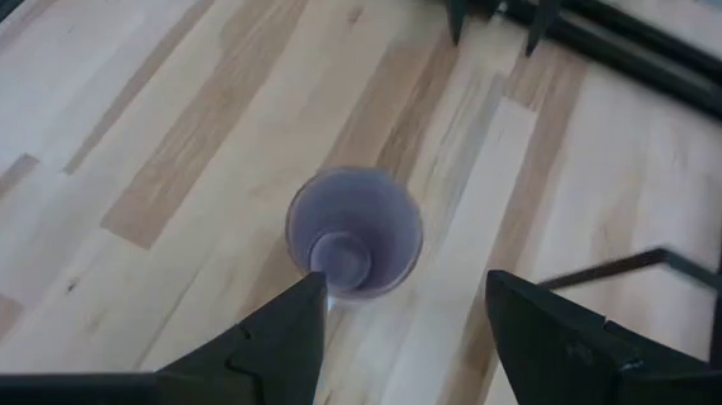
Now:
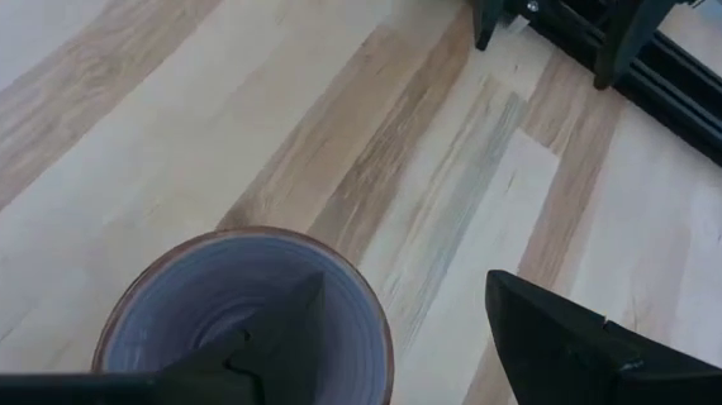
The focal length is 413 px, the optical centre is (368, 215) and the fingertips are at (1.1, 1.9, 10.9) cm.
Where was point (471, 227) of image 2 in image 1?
[474, 171]
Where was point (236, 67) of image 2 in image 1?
[304, 83]
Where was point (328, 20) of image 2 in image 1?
[358, 41]
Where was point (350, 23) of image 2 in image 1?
[373, 40]
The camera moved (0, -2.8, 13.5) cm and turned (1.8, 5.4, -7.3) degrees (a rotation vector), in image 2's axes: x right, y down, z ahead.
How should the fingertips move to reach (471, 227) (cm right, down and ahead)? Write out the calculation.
In image 1: (474, 171)
Lens distortion: small
Without the rotation = (474, 171) rotated by (-1.8, -5.4, 7.3) degrees = (437, 196)
Disparity in x = 437 - 471 = -34 px
Pixels from centre = 437 - 368 = 69 px
Depth = (focal length * move right - pixels from centre * move ahead) / disparity = (413 * 0 - 69 * 13.5) / (-34) = (0 - 931.5) / (-34) = -931.5 / (-34) = 27.4 cm
Right of the camera = (x - centre x) * depth / focal length = (471 - 368) * 27.4 / 413 = 6.8 cm
Down from the camera = (y - centre y) * depth / focal length = (227 - 215) * 27.4 / 413 = 0.8 cm
From the fingertips = (right, down, depth) - fingertips = (6.8, 0.8, 27.4) - (1.1, 1.9, 10.9) = (5.7, -1.1, 16.5) cm
Between the fingers? no
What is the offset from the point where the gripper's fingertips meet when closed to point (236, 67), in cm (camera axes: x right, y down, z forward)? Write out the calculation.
In image 1: (304, 83)
Lens distortion: small
Without the rotation = (304, 83) rotated by (-1.8, -5.4, 7.3) degrees = (281, 85)
Disparity in x = 281 - 236 = 45 px
Pixels from centre = 281 - 368 = -87 px
Depth = (focal length * move right - pixels from centre * move ahead) / disparity = (413 * 0 - (-87) * 13.5) / 45 = (0 - (-1174.5)) / 45 = 1174.5 / 45 = 26.1 cm
Right of the camera = (x - centre x) * depth / focal length = (236 - 368) * 26.1 / 413 = -8.3 cm
Down from the camera = (y - centre y) * depth / focal length = (67 - 215) * 26.1 / 413 = -9.4 cm
From the fingertips = (right, down, depth) - fingertips = (-8.3, -9.4, 26.1) - (1.1, 1.9, 10.9) = (-9.4, -11.3, 15.2) cm
Between the fingers? no
